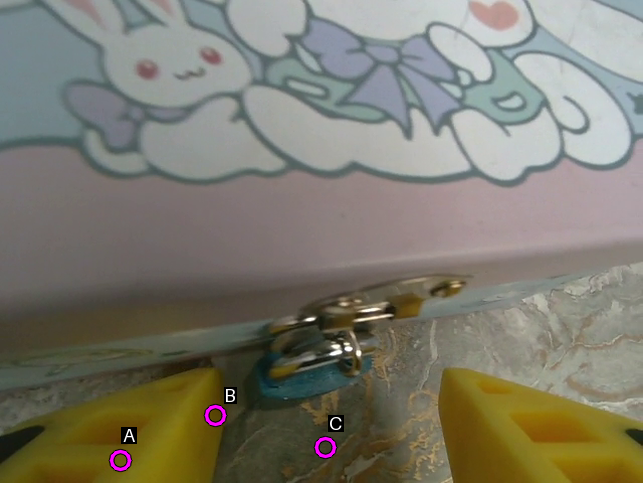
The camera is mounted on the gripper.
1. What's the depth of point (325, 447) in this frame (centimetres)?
10.0
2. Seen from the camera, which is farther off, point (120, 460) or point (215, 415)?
point (215, 415)
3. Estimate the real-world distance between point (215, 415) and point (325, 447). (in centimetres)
3.1
